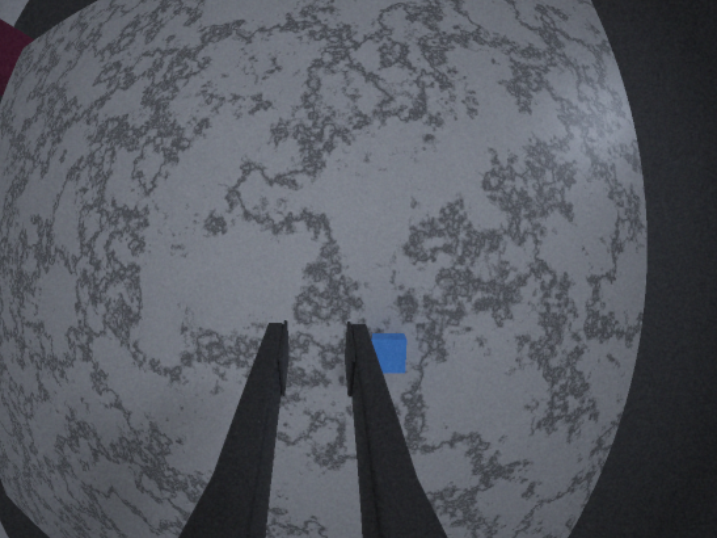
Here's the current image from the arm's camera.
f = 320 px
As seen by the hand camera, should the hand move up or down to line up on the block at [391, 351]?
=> down
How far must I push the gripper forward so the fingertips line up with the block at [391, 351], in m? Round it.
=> ~0.05m
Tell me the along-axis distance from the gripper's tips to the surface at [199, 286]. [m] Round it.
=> ~0.11m
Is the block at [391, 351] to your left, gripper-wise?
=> nope
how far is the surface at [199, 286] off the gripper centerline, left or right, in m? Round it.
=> left 0.09m
